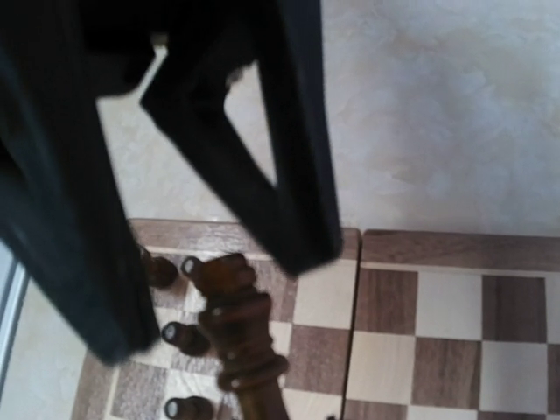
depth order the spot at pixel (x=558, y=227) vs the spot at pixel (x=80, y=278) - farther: The spot at pixel (x=558, y=227).
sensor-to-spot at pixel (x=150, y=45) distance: 0.121 metres.
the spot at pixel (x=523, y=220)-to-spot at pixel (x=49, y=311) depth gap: 0.055 metres.
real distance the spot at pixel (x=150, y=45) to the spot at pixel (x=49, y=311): 0.230 metres.
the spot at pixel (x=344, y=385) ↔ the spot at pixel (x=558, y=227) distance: 0.144 metres.
